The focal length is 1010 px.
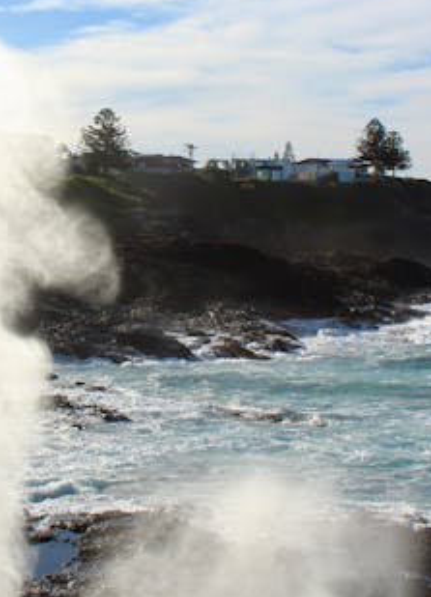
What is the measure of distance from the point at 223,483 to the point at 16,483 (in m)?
5.66

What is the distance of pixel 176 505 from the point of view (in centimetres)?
2546

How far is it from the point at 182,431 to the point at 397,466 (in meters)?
7.69

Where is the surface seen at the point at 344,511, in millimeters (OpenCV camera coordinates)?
(3157, 5231, 25180)

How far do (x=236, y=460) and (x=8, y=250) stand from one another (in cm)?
4196

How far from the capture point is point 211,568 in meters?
20.7

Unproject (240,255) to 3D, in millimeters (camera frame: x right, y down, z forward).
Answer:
(1868, -3238, 77363)

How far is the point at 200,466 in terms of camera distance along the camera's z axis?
29871mm

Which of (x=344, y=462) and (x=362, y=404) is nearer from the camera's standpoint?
(x=344, y=462)

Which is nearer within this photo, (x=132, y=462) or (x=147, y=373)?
(x=132, y=462)

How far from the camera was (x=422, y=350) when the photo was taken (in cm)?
5835

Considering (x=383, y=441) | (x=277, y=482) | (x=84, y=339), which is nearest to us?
(x=277, y=482)

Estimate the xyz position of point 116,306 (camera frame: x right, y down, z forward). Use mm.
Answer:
(-6441, 517, 65330)

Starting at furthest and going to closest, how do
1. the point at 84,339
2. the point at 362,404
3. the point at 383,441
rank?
1. the point at 84,339
2. the point at 362,404
3. the point at 383,441

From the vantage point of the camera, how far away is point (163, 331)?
5947 centimetres

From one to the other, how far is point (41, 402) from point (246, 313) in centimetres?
3010

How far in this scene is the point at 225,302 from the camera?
230 ft

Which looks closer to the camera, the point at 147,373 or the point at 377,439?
the point at 377,439

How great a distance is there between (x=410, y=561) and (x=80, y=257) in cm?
5411

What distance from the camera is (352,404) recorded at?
41.1 meters

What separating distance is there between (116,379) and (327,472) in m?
18.4

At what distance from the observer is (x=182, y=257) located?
75.9 metres

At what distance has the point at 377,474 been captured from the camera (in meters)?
29.7
